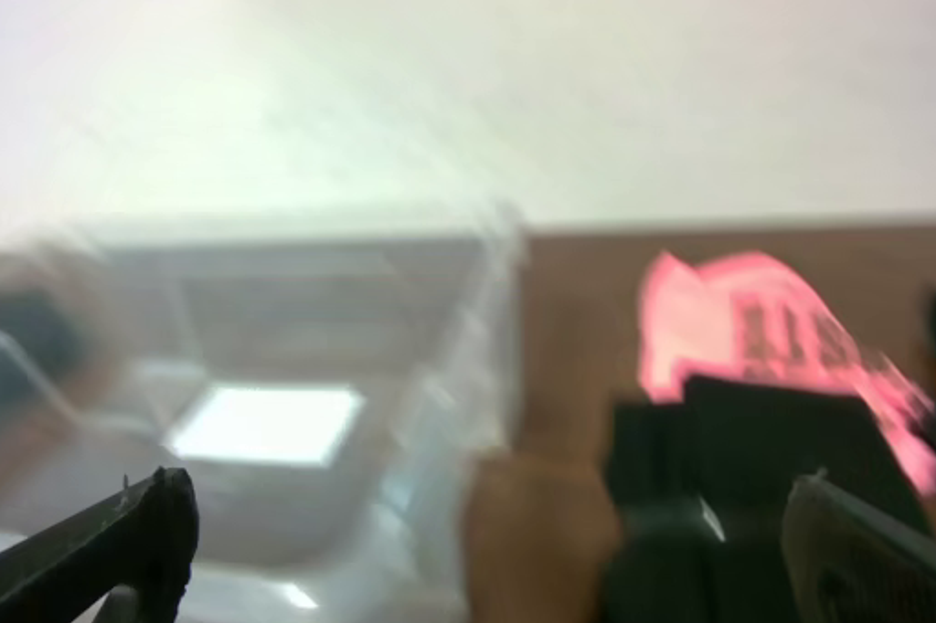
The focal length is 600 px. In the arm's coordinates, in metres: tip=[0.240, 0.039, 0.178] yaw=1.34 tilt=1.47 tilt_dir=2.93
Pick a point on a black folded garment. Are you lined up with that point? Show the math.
Black folded garment: pixel (735, 490)
Where the gripper would land, going straight down: below the picture
Error right in the picture ≈ 0.084 m
Error up in the picture ≈ 0.126 m
Picture right, in the arm's axes = (cos(yaw), sin(yaw)) = (cos(1.34), sin(1.34)) = (0.229, 0.973)
Picture up, in the arm's axes = (-sin(yaw), cos(yaw)) = (-0.973, 0.229)
Move = error right * picture right + error up * picture up = 0.084 * (0.229, 0.973) + 0.126 * (-0.973, 0.229) = (-0.103, 0.111) m
Target = tip + move = (0.240, 0.039) + (-0.103, 0.111) = (0.137, 0.150) m
Length of the move = sqrt((-0.103)^2 + 0.111^2) = 0.151 m
Lined up (within 0.02 m)? 0.151 >= 0.02, so no
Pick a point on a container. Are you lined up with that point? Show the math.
Container: pixel (276, 399)
Where the gripper would land, going straight down: below the picture
Error right in the picture ≈ -0.203 m
Error up in the picture ≈ 0.291 m
Picture right, in the arm's axes = (cos(yaw), sin(yaw)) = (cos(1.34), sin(1.34)) = (0.229, 0.973)
Picture up, in the arm's axes = (-sin(yaw), cos(yaw)) = (-0.973, 0.229)
Move = error right * picture right + error up * picture up = -0.203 * (0.229, 0.973) + 0.291 * (-0.973, 0.229) = (-0.330, -0.131) m
Target = tip + move = (0.240, 0.039) + (-0.330, -0.131) = (-0.090, -0.092) m
Length of the move = sqrt((-0.330)^2 + (-0.131)^2) = 0.355 m
Lined up (within 0.02 m)? 0.355 >= 0.02, so no
